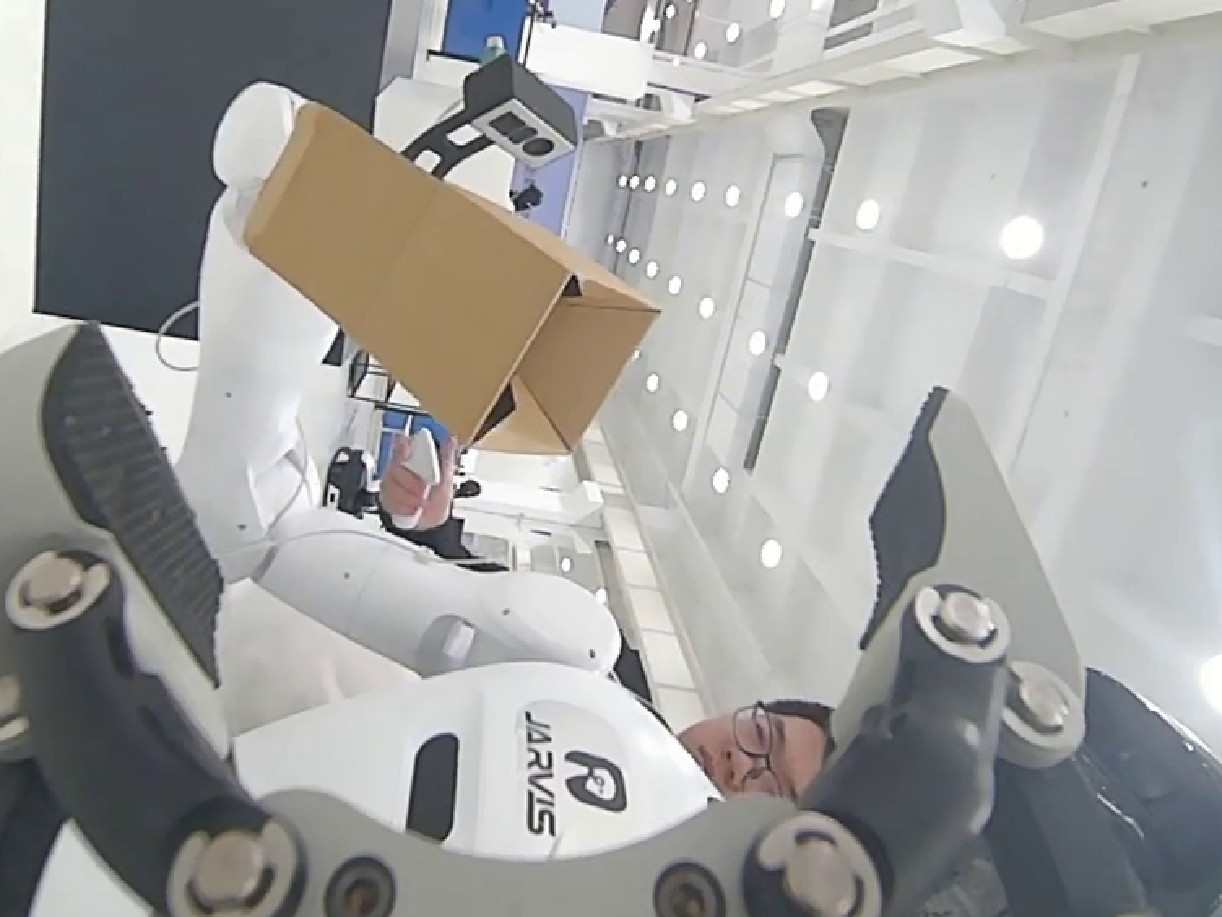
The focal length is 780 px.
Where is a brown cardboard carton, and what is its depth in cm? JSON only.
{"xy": [504, 330], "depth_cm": 29.9}
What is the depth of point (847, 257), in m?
6.659
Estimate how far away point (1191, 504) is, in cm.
384.7
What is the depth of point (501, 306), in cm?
30.1
